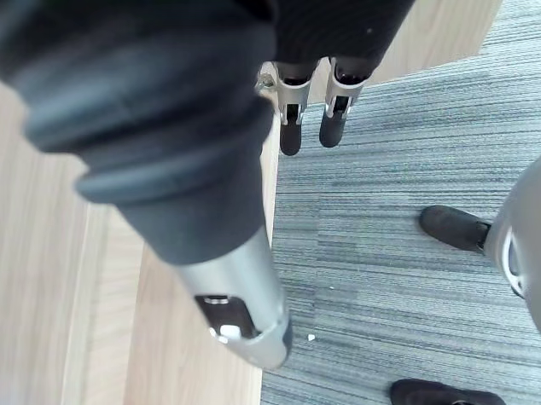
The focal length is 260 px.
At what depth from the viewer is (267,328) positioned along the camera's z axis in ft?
0.210

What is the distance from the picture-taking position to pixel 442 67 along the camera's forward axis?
1.938 feet

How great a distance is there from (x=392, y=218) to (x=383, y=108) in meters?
0.258

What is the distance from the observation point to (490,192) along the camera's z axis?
20.43 inches

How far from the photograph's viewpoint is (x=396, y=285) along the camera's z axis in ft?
1.794

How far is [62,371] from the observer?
21.9cm

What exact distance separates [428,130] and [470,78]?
0.132 m

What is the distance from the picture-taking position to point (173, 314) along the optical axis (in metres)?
0.648

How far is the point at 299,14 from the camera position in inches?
2.61

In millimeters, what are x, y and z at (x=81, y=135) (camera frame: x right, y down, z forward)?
(-37, -13, 50)

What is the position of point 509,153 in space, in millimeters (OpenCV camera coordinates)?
(465, -94, 518)

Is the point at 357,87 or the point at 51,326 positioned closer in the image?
the point at 357,87

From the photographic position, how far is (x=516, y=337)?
0.462 metres

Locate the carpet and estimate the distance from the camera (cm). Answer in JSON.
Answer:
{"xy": [381, 254], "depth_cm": 56.8}

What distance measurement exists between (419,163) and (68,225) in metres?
0.620

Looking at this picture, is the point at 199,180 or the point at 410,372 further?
the point at 410,372

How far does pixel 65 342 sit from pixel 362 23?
31.2cm

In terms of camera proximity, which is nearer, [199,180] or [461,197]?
[199,180]
